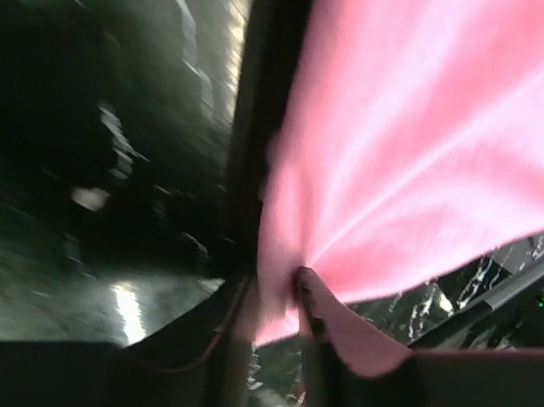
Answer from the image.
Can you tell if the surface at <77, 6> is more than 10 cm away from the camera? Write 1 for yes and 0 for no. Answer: 0
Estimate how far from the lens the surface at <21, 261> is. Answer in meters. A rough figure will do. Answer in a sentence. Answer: The estimated depth of the surface at <21, 261> from the camera is 0.10 m.
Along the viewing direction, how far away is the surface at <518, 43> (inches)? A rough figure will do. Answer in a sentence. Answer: Looking through the camera, the surface at <518, 43> is about 6 in away.
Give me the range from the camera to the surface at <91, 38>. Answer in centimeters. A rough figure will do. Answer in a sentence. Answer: The z-distance from the camera to the surface at <91, 38> is 8 cm.
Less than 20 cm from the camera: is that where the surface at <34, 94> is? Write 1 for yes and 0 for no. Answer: 1
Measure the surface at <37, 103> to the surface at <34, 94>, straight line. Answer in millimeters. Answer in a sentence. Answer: The distance of the surface at <37, 103> from the surface at <34, 94> is about 2 mm.
